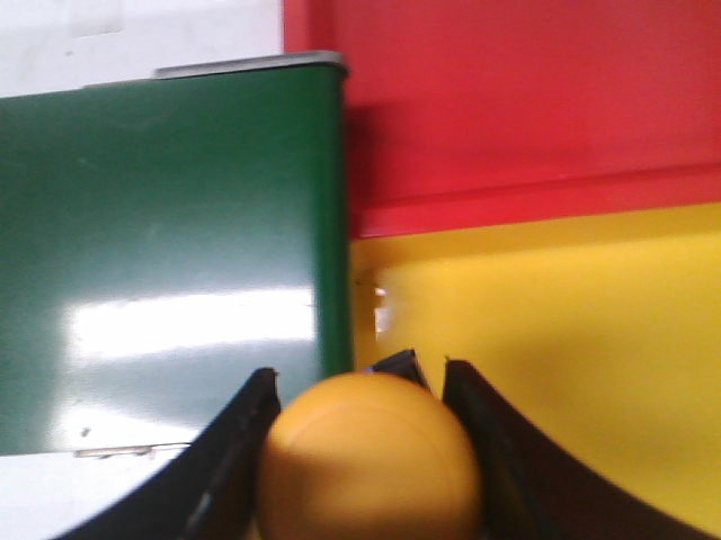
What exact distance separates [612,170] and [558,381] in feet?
0.354

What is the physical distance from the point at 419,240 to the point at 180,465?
19.3 cm

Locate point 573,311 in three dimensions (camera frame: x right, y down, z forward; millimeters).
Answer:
(104, 26, 274)

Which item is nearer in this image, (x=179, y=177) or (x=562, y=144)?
(x=179, y=177)

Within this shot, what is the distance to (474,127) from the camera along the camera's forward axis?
289mm

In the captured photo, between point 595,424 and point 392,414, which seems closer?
point 392,414

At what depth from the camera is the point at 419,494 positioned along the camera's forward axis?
3.21 inches

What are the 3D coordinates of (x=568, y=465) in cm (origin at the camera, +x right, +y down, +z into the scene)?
(2.8, 2.8, 7.6)

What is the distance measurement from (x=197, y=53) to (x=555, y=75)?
19.6 cm

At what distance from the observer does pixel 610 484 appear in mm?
72

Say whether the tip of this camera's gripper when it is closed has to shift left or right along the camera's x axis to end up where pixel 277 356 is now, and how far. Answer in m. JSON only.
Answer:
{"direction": "left", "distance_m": 0.035}

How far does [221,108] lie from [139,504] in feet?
0.624

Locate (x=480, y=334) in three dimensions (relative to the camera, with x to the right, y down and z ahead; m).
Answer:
(0.058, 0.038, 0.277)

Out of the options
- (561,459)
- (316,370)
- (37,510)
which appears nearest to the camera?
(561,459)

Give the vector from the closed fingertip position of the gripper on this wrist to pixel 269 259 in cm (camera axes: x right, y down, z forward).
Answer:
(-3.9, -3.1, 10.6)

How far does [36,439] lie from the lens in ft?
0.736

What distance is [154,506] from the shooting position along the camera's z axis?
0.226 feet

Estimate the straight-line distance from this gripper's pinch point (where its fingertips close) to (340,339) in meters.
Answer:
0.108

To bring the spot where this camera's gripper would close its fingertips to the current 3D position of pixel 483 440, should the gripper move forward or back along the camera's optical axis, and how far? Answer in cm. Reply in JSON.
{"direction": "back", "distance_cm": 2.9}

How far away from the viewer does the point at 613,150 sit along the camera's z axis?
0.915ft

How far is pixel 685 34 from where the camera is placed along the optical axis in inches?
11.22

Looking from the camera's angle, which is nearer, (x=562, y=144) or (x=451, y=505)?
(x=451, y=505)

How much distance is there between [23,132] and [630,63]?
291mm

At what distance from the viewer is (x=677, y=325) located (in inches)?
10.61

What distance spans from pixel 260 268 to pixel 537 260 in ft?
0.461

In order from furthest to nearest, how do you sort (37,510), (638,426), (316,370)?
1. (37,510)
2. (638,426)
3. (316,370)

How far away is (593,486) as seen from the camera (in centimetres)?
7.1
